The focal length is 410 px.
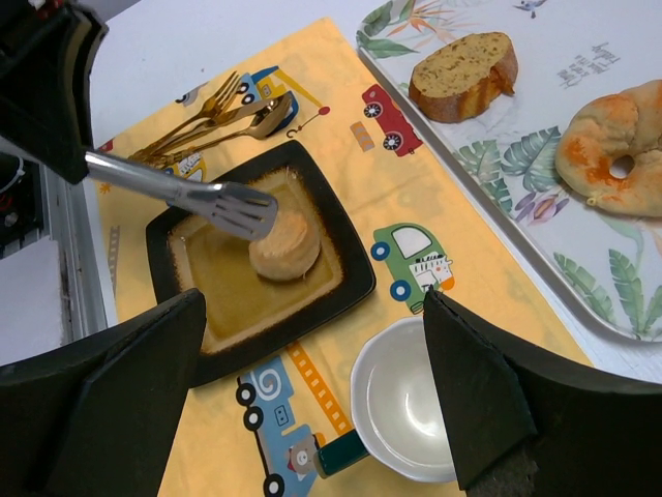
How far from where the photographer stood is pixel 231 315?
0.38 m

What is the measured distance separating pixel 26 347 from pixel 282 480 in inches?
12.94

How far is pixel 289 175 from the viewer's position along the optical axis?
0.42 meters

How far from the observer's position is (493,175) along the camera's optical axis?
369 millimetres

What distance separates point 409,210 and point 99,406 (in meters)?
0.33

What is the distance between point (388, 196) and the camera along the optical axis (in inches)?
15.51

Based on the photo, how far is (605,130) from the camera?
0.32 m

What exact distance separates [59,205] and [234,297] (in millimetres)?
312

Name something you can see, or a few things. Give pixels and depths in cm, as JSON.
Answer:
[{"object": "white cup", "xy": [403, 398], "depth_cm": 24.6}, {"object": "black plate", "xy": [341, 222], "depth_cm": 36.9}, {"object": "bread", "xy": [284, 247], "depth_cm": 35.3}]

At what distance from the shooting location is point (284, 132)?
462 millimetres

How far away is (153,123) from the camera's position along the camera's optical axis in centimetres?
53.6

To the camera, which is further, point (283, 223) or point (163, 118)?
point (163, 118)

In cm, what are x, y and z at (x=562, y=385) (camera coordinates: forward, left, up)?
(6.5, -3.8, -2.1)

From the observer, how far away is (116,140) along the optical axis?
21.42 inches

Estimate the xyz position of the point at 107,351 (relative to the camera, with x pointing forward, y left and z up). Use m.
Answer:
(0.086, 0.048, -0.021)

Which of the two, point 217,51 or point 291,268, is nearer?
point 291,268

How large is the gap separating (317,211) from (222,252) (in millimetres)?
108

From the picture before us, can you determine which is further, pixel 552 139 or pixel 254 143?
pixel 254 143
